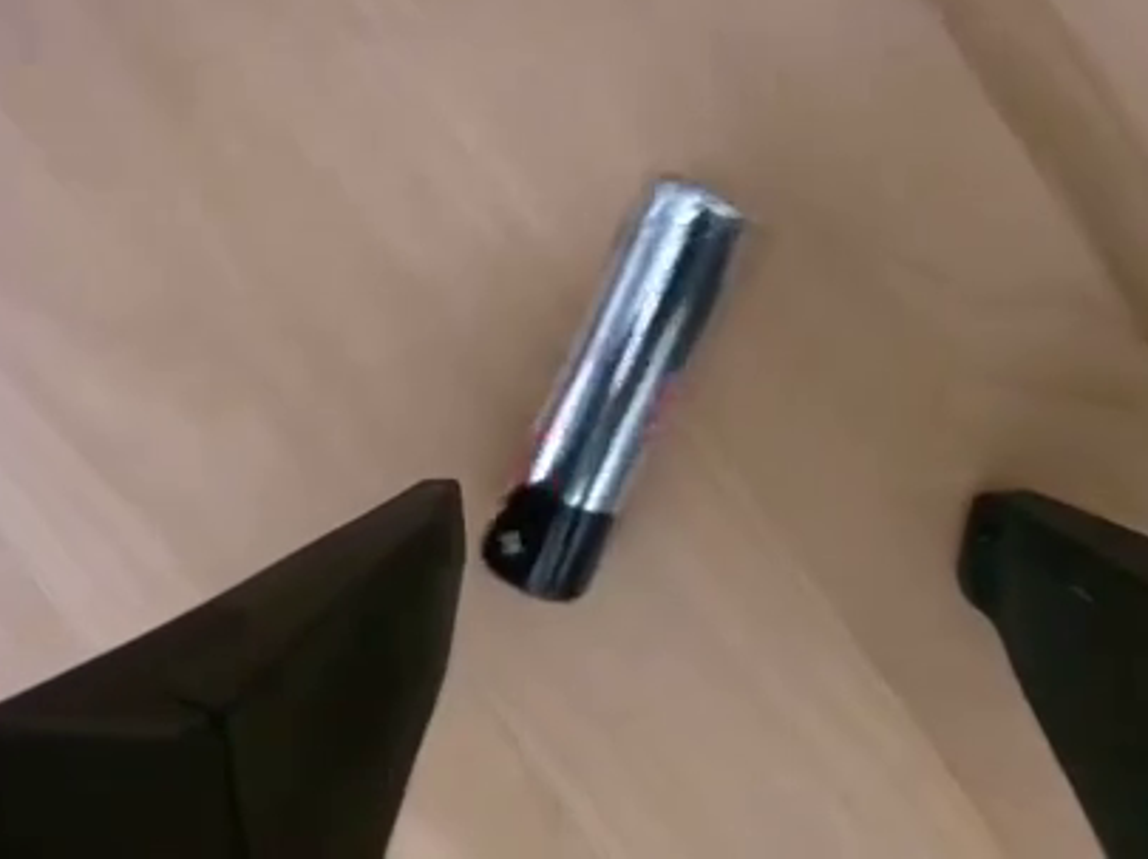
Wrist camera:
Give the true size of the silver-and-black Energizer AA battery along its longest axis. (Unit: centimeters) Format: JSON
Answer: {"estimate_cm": 4.9}
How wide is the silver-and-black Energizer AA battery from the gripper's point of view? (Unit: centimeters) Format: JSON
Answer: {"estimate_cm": 1.1}
